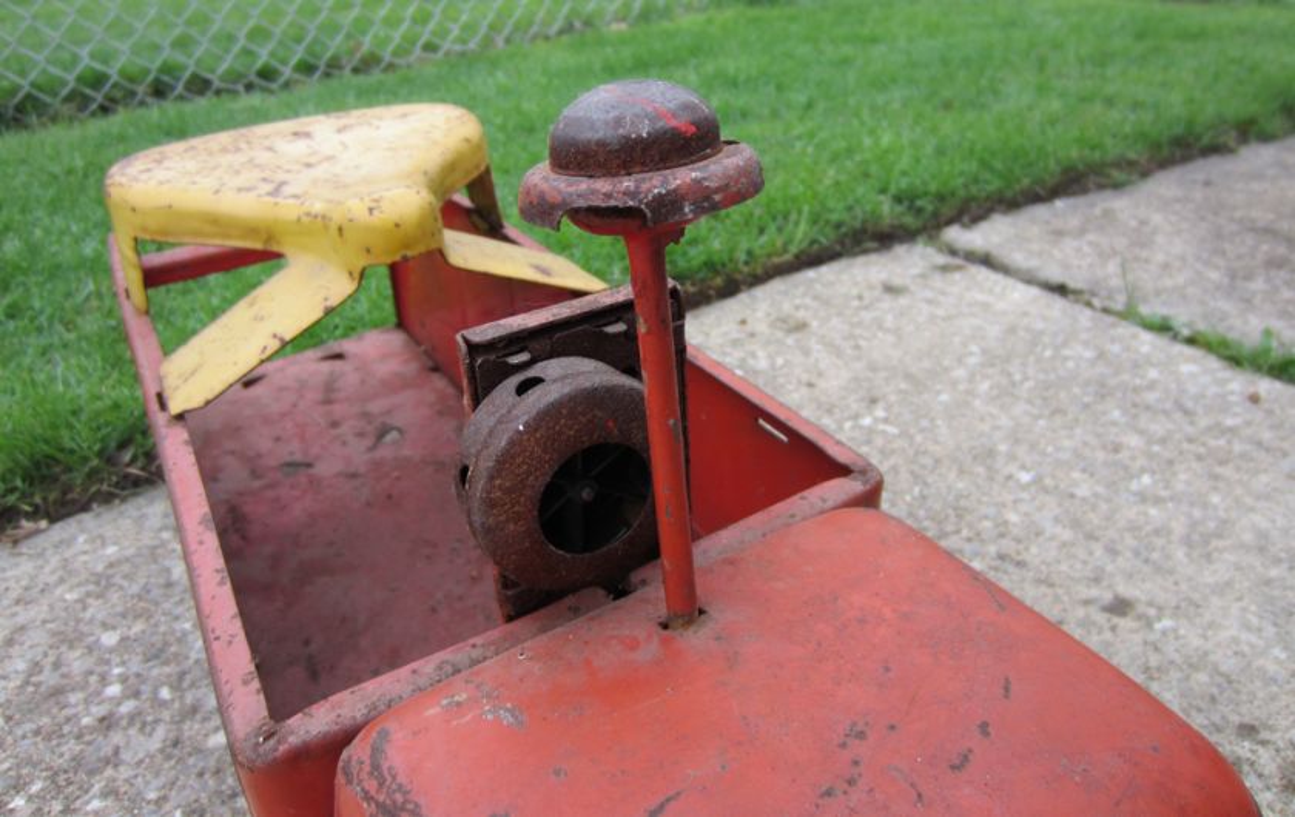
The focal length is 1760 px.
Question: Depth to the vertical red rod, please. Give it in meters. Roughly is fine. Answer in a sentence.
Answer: The camera is 0.62 meters from the vertical red rod.

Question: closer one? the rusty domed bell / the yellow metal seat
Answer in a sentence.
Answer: The rusty domed bell is closer to the camera.

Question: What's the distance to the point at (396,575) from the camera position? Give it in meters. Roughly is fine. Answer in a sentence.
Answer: It's about 0.96 meters away.

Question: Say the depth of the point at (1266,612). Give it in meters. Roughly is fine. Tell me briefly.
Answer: Around 0.98 meters.

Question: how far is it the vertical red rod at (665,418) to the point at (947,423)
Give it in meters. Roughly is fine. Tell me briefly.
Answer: 0.64 meters

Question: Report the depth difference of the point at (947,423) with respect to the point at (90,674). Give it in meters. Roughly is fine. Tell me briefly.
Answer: Close to 0.25 meters.

